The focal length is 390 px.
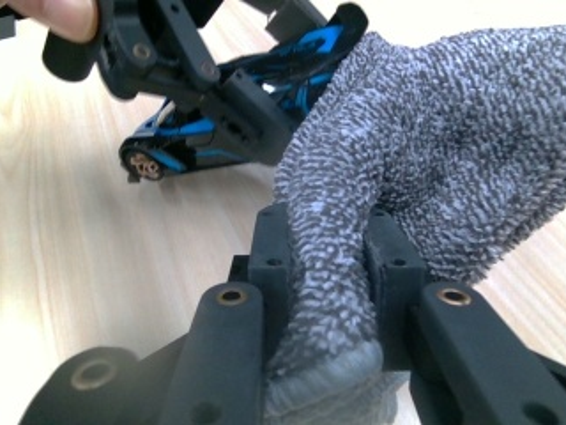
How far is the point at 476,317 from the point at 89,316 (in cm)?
18.9

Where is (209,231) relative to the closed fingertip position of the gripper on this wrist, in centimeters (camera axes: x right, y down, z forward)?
(-5.2, 0.4, 11.1)

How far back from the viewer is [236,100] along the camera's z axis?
136mm

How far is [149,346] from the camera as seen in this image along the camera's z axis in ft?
0.603

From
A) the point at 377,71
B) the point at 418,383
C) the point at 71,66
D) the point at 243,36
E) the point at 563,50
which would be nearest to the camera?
the point at 418,383

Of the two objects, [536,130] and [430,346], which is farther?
[536,130]

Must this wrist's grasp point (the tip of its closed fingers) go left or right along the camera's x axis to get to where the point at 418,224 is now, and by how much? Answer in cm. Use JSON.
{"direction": "right", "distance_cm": 2.7}

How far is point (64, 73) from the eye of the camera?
0.198 m

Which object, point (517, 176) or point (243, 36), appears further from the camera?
point (243, 36)

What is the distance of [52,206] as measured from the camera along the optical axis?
24.2 centimetres

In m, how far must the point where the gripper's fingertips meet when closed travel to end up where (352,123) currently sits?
0.033

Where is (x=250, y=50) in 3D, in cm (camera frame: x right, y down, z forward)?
(-2.9, -14.3, 33.9)

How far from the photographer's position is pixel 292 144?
11.3 centimetres

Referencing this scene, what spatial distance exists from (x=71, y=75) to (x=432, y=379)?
215 millimetres

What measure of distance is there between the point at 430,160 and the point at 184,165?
0.422ft

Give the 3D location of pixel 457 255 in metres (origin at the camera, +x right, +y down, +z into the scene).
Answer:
(0.045, 0.011, 0.098)

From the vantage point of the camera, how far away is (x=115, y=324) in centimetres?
19.1

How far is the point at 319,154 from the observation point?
0.327ft

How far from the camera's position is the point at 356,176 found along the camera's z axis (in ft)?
0.313

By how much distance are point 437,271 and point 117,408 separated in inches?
3.07

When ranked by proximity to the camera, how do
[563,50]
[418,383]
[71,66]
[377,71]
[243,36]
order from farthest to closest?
[243,36]
[71,66]
[377,71]
[563,50]
[418,383]

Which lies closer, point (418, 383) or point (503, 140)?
point (418, 383)

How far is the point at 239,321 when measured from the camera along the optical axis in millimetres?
62

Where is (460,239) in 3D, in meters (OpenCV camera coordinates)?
(0.046, 0.007, 0.098)

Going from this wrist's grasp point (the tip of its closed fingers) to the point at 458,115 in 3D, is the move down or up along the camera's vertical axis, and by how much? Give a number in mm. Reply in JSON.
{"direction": "up", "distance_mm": 32}

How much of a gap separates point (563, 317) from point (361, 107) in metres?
0.157

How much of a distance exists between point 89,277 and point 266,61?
0.147 m
